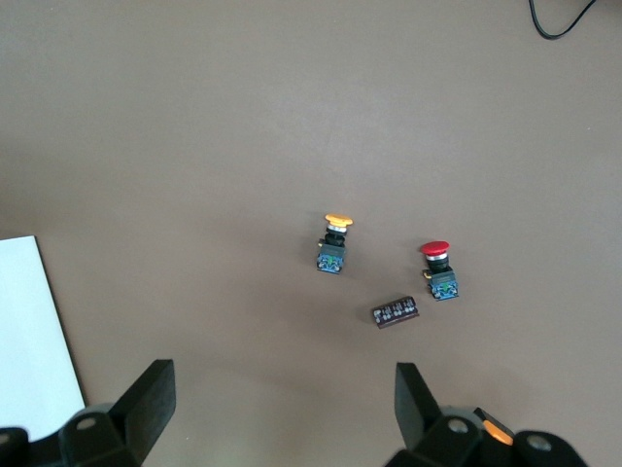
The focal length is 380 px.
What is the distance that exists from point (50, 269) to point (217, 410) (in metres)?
0.348

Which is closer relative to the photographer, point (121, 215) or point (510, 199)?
point (510, 199)

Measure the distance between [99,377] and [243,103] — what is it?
499 millimetres

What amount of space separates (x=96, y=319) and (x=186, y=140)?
0.323 m

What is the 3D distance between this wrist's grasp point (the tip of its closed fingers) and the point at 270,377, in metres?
0.461

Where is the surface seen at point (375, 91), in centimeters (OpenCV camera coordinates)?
(8.5, -19.6, 51.5)

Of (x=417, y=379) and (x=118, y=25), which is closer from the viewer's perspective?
(x=417, y=379)

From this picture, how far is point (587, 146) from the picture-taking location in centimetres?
50.5

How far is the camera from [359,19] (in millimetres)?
503

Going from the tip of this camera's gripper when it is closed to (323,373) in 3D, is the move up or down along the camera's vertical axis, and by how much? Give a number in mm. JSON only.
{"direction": "down", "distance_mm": 155}

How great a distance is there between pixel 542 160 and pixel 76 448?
0.583 m

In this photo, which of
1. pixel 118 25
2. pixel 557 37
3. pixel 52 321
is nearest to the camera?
pixel 557 37

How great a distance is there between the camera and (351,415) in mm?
590

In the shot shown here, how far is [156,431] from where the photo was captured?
132 mm

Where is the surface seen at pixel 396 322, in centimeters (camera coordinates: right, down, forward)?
(11.8, 12.5, 53.9)

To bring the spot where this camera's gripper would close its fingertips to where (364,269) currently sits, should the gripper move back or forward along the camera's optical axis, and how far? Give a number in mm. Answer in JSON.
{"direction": "forward", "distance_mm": 391}

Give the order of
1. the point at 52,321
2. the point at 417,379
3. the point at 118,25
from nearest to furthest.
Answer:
the point at 417,379, the point at 118,25, the point at 52,321

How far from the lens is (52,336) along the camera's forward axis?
1.903ft

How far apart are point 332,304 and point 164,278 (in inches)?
10.31

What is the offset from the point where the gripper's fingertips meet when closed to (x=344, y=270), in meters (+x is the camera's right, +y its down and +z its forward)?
(0.057, -0.007, 0.393)

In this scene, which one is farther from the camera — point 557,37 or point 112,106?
point 112,106

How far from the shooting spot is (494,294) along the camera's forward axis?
545 millimetres

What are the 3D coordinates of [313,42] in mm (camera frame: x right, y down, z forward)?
(0, -263, 512)

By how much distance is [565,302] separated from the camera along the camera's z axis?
539 mm

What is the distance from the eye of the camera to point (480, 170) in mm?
521

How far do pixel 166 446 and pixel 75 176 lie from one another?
18.13 inches

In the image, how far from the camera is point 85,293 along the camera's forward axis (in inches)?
23.40
